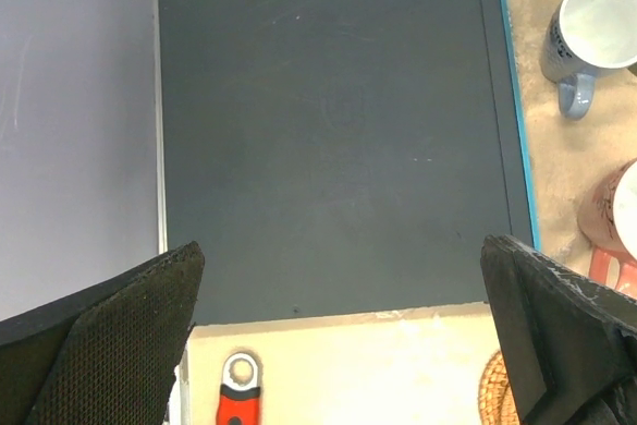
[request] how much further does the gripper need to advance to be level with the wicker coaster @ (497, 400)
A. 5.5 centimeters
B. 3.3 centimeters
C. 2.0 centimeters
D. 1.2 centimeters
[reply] B.
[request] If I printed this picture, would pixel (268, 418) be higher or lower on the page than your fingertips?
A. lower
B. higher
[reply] A.
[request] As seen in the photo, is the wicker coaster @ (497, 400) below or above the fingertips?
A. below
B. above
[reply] A.
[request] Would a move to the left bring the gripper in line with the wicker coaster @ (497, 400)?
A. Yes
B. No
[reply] B.
